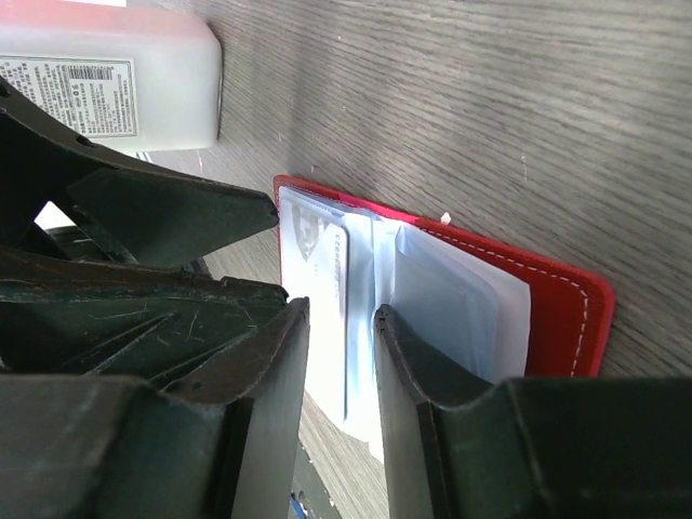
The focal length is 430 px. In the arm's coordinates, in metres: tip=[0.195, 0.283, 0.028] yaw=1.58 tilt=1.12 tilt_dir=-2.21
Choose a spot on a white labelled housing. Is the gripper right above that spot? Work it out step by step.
White labelled housing: at (108, 76)
Spot straight below the gripper: (354, 306)
Offset right in the picture ~ -0.156 m
Offset up in the picture ~ 0.088 m
Picture right, in the arm's axes = (cos(yaw), sin(yaw)) = (cos(1.58), sin(1.58)) = (-0.009, 1.000)
Picture up, in the arm's axes = (-sin(yaw), cos(yaw)) = (-1.000, -0.009)
Move = offset right * picture right + offset up * picture up = -0.156 * (-0.009, 1.000) + 0.088 * (-1.000, -0.009) = (-0.087, -0.157) m
Goal = tip + move = (0.195, 0.283) + (-0.087, -0.157) = (0.108, 0.126) m
Length of the move = sqrt((-0.087)**2 + (-0.157)**2) = 0.179 m
Lined up (within 0.02 m)? 0.179 >= 0.02, so no
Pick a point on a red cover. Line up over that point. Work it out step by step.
Red cover: at (562, 314)
Spot straight below the gripper: (354, 306)
Offset right in the picture ~ 0.070 m
Offset up in the picture ~ 0.022 m
Picture right, in the arm's axes = (cos(yaw), sin(yaw)) = (cos(1.58), sin(1.58)) = (-0.009, 1.000)
Picture up, in the arm's axes = (-sin(yaw), cos(yaw)) = (-1.000, -0.009)
Move = offset right * picture right + offset up * picture up = 0.070 * (-0.009, 1.000) + 0.022 * (-1.000, -0.009) = (-0.023, 0.070) m
Goal = tip + move = (0.195, 0.283) + (-0.023, 0.070) = (0.172, 0.353) m
Length of the move = sqrt((-0.023)**2 + 0.070**2) = 0.074 m
Lined up to begin with (within 0.02 m)? 0.074 >= 0.02, so no
